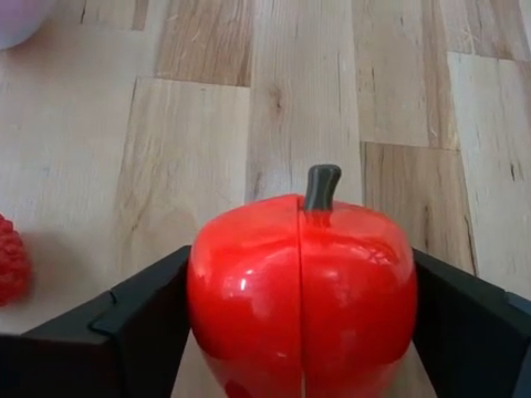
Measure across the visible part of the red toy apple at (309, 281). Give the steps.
Real span ≈ 4.9 cm
Endpoints: (188, 281), (415, 281)
Apparent span = 415 - 188 = 227 px
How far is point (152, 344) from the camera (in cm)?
7.2
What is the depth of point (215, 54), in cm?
14.2
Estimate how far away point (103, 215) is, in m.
0.116
